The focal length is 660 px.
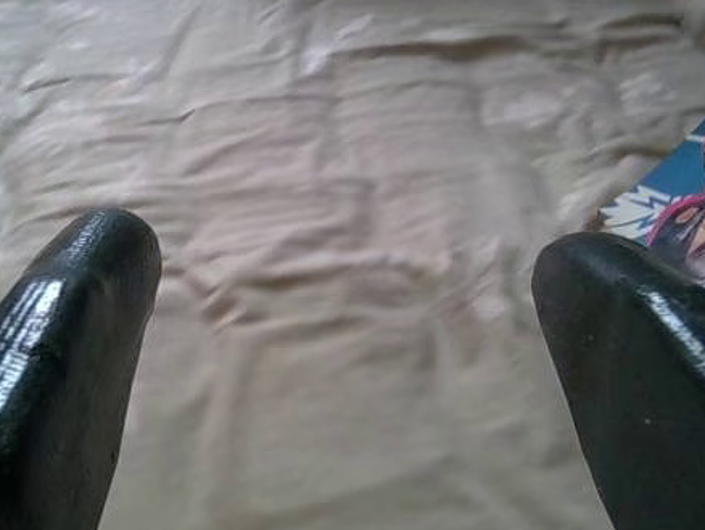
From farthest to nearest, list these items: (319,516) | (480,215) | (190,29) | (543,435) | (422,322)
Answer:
(190,29) > (480,215) > (422,322) > (543,435) > (319,516)

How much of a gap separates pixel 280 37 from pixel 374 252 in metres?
0.339

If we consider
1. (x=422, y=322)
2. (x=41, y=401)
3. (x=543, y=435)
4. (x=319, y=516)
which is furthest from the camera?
(x=422, y=322)

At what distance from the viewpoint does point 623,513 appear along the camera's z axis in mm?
83

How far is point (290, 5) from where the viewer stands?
0.731 meters

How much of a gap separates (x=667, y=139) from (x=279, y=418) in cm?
42.6

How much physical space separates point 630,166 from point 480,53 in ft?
0.708

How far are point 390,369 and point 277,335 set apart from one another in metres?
0.070

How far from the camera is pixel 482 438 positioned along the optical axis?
0.349 meters

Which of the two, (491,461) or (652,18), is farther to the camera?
(652,18)

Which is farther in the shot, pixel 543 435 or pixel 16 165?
pixel 16 165

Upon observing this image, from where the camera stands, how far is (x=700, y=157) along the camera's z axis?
16.61 inches

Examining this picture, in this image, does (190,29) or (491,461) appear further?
(190,29)

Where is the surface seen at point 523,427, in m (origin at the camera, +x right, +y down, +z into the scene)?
(0.089, 0.085, 0.355)

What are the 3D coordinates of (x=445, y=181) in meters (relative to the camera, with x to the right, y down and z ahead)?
(0.072, -0.066, 0.511)

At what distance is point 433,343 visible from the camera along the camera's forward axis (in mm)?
393

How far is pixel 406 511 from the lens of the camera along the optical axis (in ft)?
1.049

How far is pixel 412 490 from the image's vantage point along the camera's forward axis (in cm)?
32.7

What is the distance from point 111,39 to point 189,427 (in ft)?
1.604

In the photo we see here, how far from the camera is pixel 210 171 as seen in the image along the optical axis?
0.509 meters

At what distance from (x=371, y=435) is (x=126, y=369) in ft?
0.890

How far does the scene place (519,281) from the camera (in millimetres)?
430

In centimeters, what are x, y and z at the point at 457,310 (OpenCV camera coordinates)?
(6.5, 2.8, 41.3)
